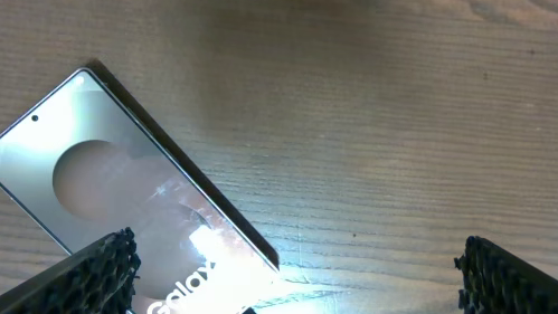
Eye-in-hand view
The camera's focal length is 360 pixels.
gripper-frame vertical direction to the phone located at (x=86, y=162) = down
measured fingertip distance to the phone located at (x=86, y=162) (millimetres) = 159
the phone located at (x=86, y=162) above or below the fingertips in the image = above
